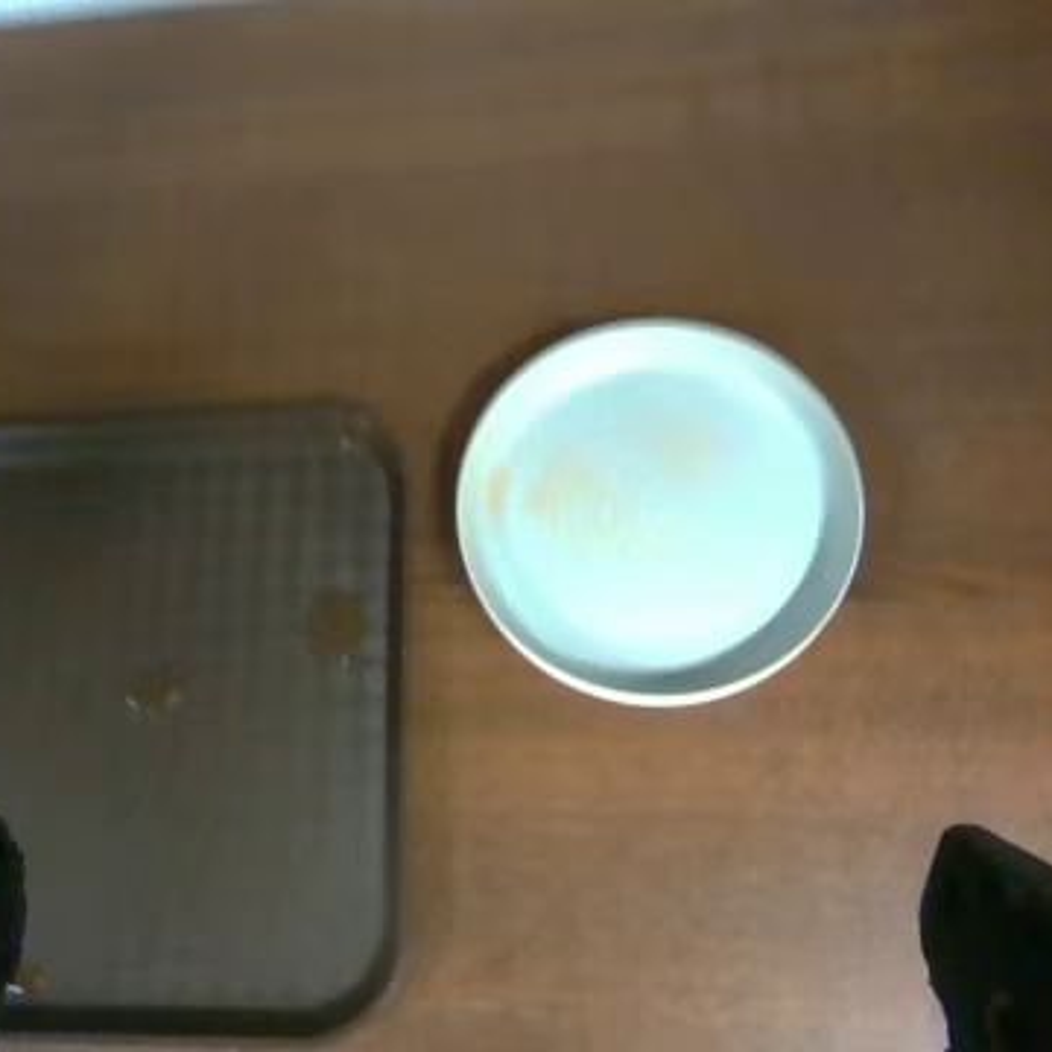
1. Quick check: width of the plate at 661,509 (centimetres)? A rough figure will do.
20
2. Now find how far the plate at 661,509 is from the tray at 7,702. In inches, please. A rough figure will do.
14
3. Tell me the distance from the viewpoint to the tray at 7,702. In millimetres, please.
481
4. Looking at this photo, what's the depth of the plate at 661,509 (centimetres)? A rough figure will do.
47
